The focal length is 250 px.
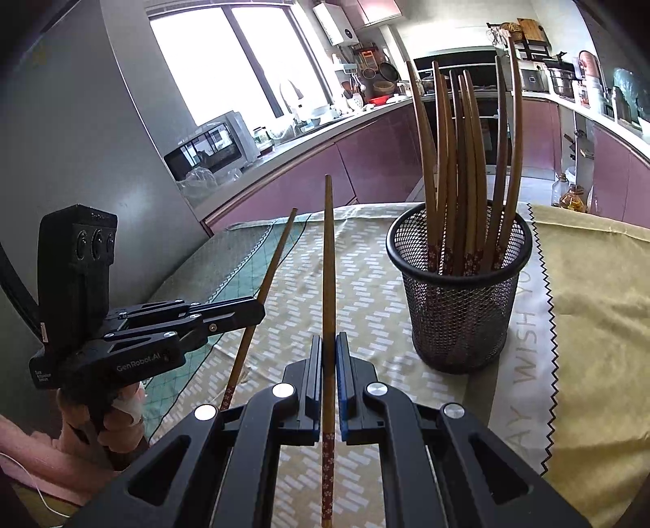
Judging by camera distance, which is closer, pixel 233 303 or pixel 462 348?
pixel 462 348

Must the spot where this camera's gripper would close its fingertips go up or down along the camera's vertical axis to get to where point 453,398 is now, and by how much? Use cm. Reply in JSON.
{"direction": "down", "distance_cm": 4.7}

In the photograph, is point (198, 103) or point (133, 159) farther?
point (198, 103)

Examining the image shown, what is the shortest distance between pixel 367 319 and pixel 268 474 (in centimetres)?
19.5

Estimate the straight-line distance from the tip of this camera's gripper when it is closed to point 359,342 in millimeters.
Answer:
96

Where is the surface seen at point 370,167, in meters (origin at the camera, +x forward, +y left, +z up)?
(1.317, -0.247, 0.657)

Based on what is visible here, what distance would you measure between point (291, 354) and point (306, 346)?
17 millimetres

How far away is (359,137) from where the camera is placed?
1.21 m

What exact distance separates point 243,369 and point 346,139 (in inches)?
47.76

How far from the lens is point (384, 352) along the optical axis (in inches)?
7.91

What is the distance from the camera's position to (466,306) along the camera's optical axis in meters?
0.12

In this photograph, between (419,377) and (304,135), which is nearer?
(419,377)

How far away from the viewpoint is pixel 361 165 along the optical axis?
1.25 m

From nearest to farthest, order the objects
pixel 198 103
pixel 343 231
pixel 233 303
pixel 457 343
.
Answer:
pixel 457 343 → pixel 233 303 → pixel 343 231 → pixel 198 103

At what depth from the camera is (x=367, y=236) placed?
13.30 inches

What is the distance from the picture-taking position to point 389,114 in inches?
57.66

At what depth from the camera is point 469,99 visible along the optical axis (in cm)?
12.6

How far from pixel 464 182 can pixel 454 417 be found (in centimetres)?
14.9

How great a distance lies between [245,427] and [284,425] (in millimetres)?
13

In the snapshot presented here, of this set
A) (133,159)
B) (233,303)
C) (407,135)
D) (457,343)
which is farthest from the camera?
(407,135)

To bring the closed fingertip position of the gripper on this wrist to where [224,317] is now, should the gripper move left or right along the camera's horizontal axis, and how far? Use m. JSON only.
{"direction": "left", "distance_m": 0.069}

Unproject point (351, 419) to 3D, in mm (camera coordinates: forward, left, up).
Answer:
(71, -8, -44)

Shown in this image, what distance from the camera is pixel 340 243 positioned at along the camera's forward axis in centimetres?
34.5

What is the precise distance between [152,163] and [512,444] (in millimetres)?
750

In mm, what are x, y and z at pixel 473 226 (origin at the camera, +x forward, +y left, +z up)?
(144, -98, 37)

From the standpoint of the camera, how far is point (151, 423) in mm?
216

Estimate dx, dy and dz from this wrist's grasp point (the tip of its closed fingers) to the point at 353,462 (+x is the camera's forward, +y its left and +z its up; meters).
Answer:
(0.011, -0.017, -0.089)
